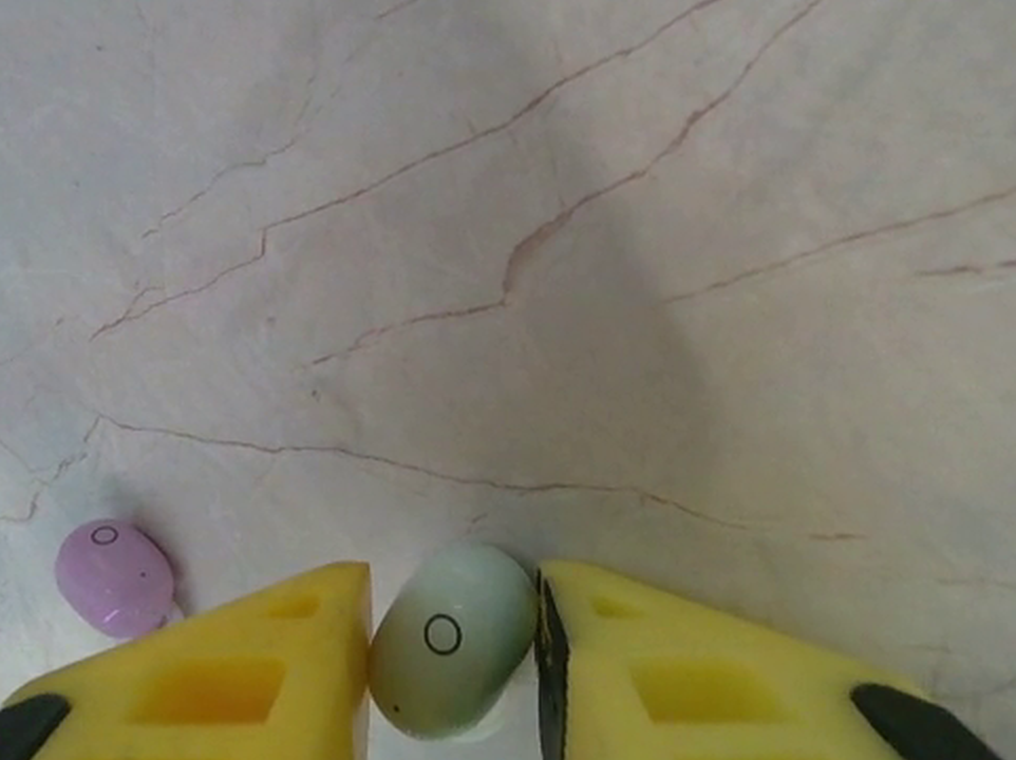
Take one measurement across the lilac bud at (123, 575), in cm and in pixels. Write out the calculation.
Physical span ~ 1.7 cm
Endpoints: (69, 601), (166, 555)
Apparent span = sqrt((166 - 69)**2 + (601 - 555)**2) = 107 px
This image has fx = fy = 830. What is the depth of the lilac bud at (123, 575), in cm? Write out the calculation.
Distance from the camera = focal length * physical span / apparent span = 830 * 1.7 / 107 = 13.2 cm
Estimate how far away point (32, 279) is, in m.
0.141
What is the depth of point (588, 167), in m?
0.074
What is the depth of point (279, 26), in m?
0.090
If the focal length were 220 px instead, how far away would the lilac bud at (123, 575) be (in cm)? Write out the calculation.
Distance from the camera = focal length * physical span / apparent span = 220 * 1.7 / 107 = 3.5 cm
